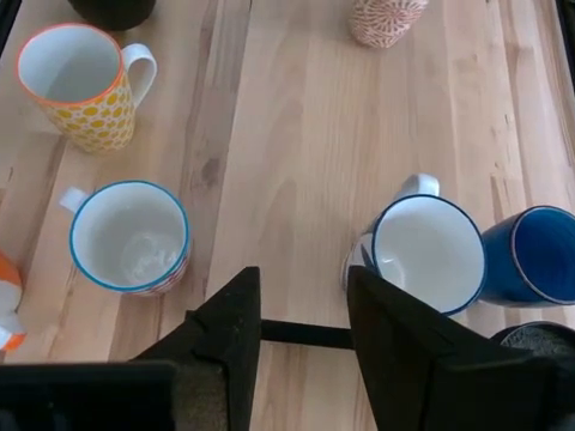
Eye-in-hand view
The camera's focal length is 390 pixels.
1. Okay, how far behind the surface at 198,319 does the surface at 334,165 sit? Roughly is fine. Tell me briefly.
Looks like 33 centimeters.
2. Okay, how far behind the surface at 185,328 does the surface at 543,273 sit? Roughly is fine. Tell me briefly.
Looks like 32 centimeters.
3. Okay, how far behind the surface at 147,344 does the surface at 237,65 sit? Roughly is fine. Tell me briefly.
Looks like 12 centimeters.
